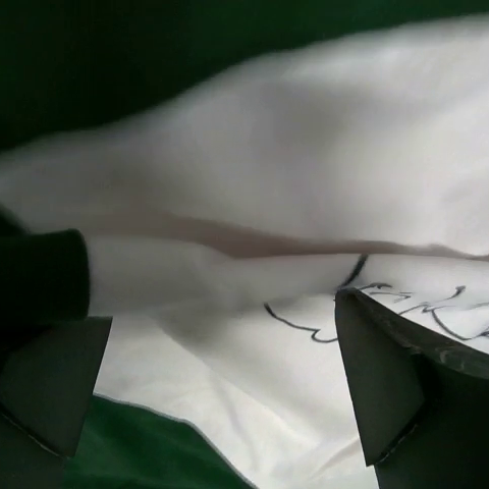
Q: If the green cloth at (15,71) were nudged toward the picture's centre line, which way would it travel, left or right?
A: right
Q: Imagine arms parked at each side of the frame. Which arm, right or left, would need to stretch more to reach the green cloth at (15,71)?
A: right
